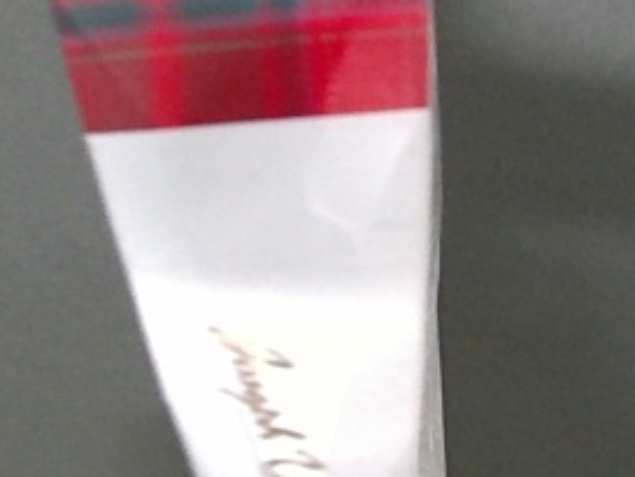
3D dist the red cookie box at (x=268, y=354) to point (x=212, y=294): 1 centimeter
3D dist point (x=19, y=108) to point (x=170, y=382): 11 centimeters
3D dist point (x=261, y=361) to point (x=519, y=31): 10 centimeters
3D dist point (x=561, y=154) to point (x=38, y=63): 12 centimeters
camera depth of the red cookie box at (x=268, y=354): 12 centimeters
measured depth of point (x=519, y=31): 19 centimeters
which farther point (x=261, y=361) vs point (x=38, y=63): point (x=38, y=63)
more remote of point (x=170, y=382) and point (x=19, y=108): point (x=19, y=108)
